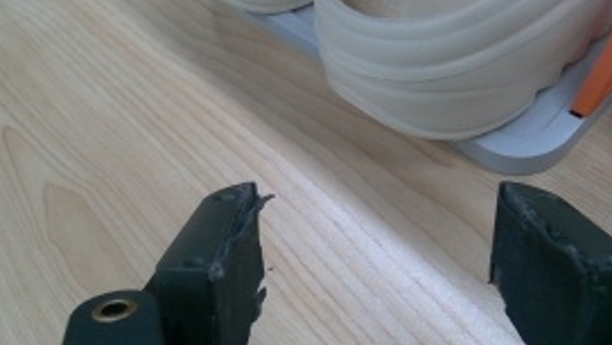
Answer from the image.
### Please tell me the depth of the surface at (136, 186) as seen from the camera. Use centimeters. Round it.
23 centimeters

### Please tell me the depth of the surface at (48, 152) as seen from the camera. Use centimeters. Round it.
26 centimeters

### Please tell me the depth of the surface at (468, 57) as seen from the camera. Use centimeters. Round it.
15 centimeters

